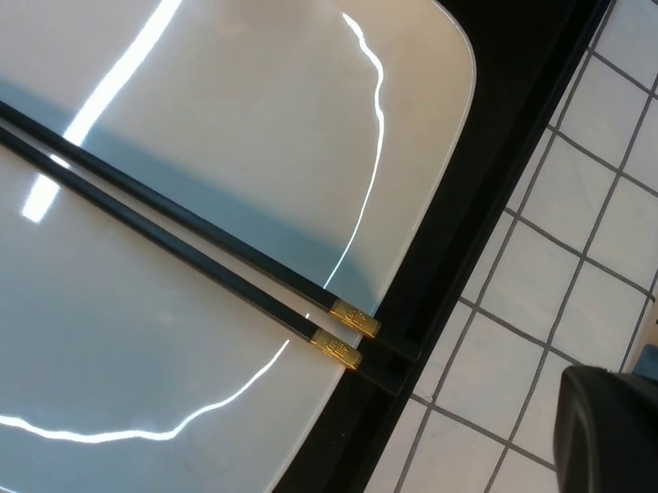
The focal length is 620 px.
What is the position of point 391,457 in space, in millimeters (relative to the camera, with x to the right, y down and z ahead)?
(26, 89, 258)

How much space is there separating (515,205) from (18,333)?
0.21m

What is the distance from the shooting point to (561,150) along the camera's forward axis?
0.29 meters

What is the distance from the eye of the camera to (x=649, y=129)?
30.1 centimetres

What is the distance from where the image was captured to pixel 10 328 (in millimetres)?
223

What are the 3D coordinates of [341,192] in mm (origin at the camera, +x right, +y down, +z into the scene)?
(5, -22, 252)

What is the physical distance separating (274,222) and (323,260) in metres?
0.03

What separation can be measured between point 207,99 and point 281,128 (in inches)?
1.19

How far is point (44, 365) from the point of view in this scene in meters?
0.22

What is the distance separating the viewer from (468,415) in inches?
10.49

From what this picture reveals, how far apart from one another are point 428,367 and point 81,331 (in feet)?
0.45

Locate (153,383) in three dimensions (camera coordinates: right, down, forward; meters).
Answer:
(-0.064, 0.050, 0.230)

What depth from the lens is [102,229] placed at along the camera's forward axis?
0.23 m

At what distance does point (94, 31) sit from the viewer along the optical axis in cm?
24.0

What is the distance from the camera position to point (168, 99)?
0.799 feet

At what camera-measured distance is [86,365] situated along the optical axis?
0.23m

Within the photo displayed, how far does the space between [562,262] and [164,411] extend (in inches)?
7.26

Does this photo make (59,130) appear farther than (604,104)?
No

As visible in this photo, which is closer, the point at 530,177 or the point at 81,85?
the point at 81,85

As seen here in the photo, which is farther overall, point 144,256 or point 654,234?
point 654,234

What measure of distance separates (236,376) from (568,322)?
154 mm
